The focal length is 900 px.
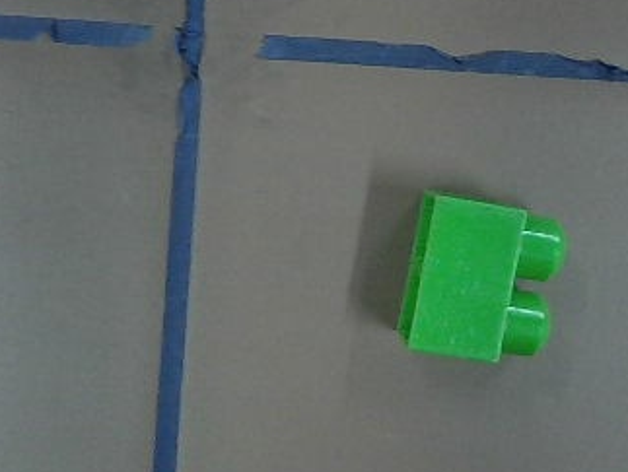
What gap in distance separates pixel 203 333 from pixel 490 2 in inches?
7.35

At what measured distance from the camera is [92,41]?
1.227 feet

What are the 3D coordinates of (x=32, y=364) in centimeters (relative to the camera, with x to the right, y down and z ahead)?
(-12.0, 5.4, 39.1)

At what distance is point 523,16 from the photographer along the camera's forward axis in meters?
0.379

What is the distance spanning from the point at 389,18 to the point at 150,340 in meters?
0.171

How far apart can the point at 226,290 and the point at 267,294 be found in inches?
0.69

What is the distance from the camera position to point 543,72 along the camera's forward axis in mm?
382

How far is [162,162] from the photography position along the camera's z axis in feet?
1.252

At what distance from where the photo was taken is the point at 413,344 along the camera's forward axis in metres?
0.362

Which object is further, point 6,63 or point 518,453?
point 518,453

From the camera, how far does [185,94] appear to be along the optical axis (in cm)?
37.8

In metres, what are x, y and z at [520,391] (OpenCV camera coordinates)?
(0.090, 0.068, 0.399)

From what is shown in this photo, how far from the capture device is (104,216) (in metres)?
0.384

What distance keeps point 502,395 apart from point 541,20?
6.44 inches

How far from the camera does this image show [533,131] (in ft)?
1.263

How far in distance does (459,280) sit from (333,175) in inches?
2.79

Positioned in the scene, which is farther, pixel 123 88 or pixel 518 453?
pixel 518 453

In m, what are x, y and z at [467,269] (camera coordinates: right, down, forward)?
(0.061, 0.013, 0.359)

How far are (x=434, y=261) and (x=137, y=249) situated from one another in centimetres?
12.6

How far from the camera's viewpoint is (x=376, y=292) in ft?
1.285
